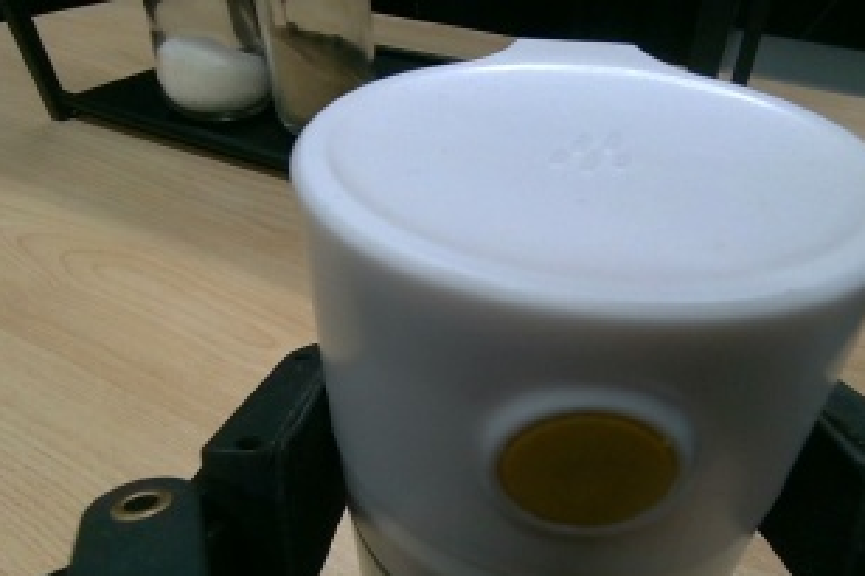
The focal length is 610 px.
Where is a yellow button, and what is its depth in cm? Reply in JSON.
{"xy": [591, 465], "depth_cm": 4.5}
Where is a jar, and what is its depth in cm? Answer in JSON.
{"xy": [209, 54], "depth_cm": 34.5}
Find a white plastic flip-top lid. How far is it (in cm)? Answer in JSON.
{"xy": [574, 175], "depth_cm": 5.0}
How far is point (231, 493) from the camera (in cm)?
6.4
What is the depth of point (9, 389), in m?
0.21
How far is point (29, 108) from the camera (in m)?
0.40
